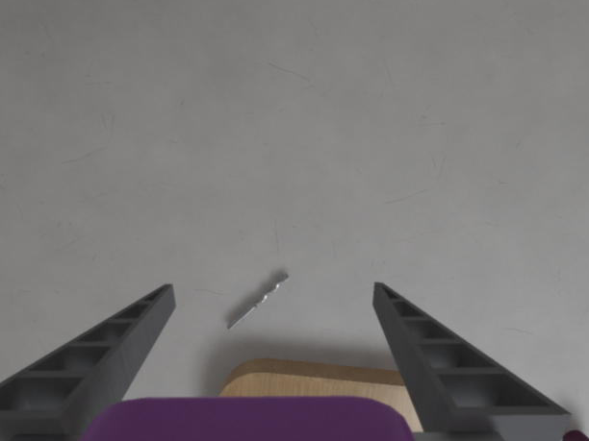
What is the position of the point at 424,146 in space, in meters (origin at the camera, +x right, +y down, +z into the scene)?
(0.105, -0.059, 0.230)

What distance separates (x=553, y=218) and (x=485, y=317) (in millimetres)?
99

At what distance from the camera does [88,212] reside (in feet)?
0.79

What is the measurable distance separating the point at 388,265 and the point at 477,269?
2.96 inches

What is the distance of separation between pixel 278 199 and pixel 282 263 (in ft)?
0.18

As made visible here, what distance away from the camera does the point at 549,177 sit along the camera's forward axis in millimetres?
232

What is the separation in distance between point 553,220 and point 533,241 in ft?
0.07

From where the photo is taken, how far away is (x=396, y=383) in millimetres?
238

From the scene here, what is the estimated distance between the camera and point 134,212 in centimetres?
24.1

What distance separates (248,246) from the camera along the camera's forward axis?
24.3 cm

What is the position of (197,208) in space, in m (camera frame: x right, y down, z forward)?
(-0.081, -0.010, 0.239)

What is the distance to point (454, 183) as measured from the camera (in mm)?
233

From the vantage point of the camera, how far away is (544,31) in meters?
0.22

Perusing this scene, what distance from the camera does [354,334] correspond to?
0.25 m

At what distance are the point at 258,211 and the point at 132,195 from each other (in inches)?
4.20

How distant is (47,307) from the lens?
0.831 feet

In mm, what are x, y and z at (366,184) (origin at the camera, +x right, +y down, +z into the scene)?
(59, -29, 235)

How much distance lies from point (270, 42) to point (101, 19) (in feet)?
0.44
